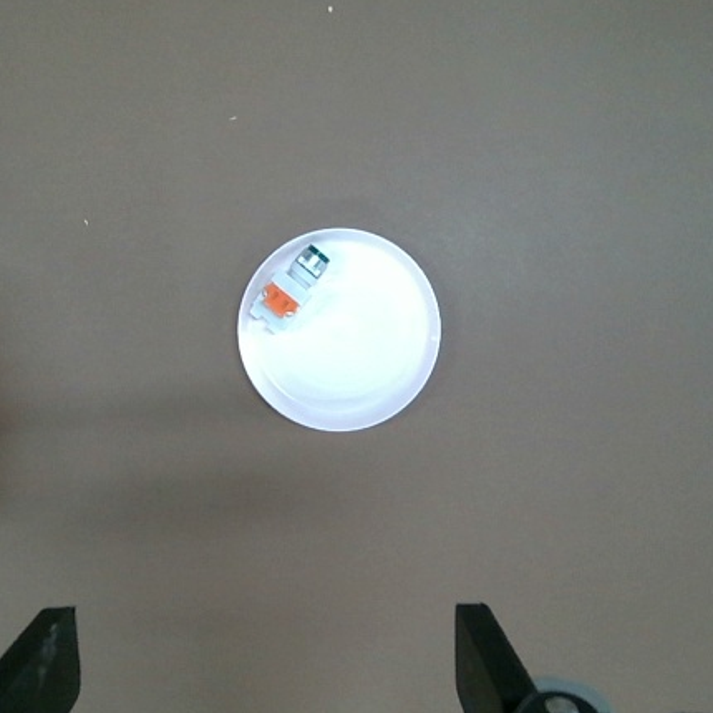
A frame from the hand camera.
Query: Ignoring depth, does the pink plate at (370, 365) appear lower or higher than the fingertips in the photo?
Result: higher
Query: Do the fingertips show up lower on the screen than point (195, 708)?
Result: no
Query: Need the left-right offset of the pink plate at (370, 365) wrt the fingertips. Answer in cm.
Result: 7.2 cm to the right
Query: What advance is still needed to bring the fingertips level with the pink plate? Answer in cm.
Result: approx. 44.2 cm
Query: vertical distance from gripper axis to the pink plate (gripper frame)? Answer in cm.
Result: 2.6 cm up
